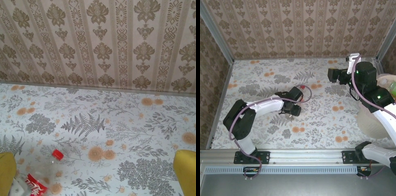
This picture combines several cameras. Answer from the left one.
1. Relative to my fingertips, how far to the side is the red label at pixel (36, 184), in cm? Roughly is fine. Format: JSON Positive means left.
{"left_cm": 14}
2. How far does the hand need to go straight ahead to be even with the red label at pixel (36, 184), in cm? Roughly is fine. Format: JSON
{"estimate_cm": 19}
